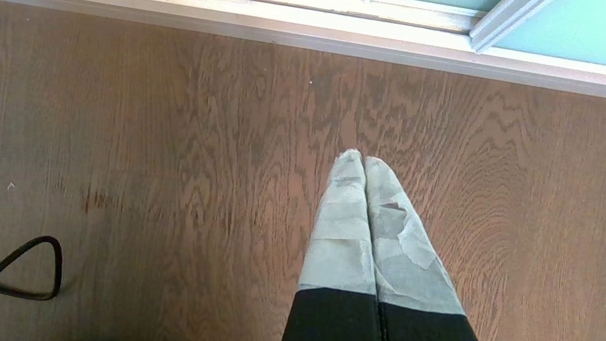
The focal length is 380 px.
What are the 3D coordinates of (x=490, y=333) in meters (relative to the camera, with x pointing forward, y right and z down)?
(0.561, 0.299, 0.259)

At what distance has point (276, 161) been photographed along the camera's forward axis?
22.61 inches

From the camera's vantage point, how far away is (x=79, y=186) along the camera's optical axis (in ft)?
1.943

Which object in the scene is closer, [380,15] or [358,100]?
[380,15]

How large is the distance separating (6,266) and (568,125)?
90.2cm

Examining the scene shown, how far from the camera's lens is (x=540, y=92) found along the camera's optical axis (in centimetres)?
54.8

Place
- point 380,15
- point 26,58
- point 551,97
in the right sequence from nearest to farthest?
point 380,15 → point 551,97 → point 26,58

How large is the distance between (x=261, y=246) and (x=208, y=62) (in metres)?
0.291

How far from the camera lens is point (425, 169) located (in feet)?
1.842

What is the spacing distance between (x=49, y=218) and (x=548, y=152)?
0.781m

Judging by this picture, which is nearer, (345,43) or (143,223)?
(345,43)

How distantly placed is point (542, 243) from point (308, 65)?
1.501 feet

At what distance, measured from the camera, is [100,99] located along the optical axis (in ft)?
1.927

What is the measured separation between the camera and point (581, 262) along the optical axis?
1.809 feet

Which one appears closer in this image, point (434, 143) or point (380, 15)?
point (380, 15)

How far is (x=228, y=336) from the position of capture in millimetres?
584

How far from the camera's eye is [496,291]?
0.560m

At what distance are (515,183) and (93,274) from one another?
0.673 meters

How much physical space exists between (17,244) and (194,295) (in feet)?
0.944

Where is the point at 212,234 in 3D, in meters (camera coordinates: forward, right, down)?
(0.582, -0.140, 0.101)

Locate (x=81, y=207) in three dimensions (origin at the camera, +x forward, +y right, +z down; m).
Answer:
(0.593, -0.343, 0.057)

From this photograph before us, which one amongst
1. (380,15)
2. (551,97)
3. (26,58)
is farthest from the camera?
(26,58)

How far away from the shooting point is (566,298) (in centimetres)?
55.4
